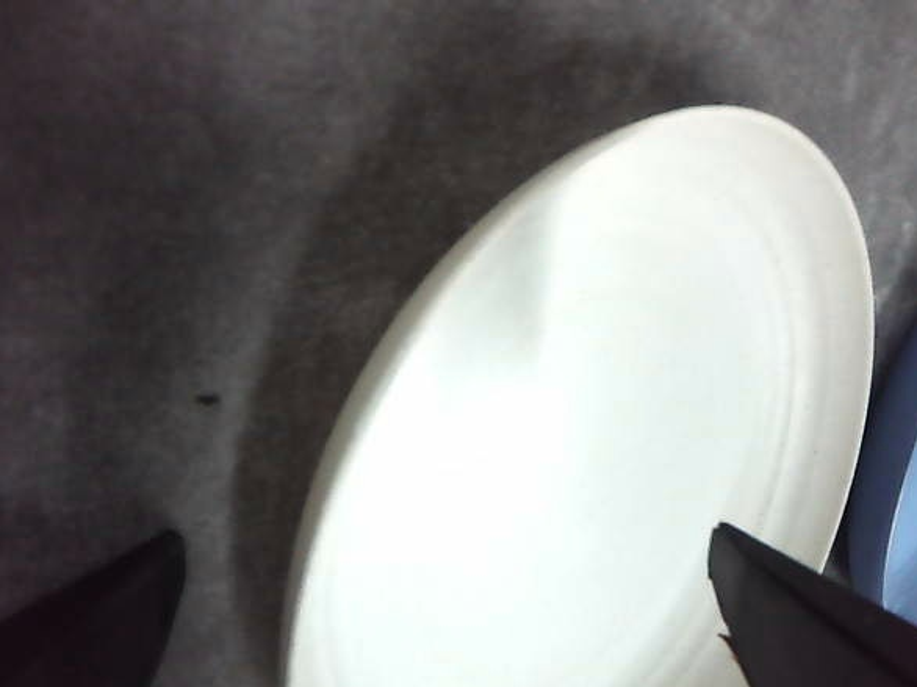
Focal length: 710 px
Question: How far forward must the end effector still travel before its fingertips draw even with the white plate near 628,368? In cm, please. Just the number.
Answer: 7.3

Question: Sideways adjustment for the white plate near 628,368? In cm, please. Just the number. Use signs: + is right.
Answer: 4.7

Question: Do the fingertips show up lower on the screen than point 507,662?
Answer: no

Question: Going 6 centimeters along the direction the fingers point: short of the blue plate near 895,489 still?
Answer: yes

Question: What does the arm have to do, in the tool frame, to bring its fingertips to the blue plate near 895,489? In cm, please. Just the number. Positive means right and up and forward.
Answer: 17.3, -6.8, 14.0

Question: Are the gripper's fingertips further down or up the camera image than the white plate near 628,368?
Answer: down

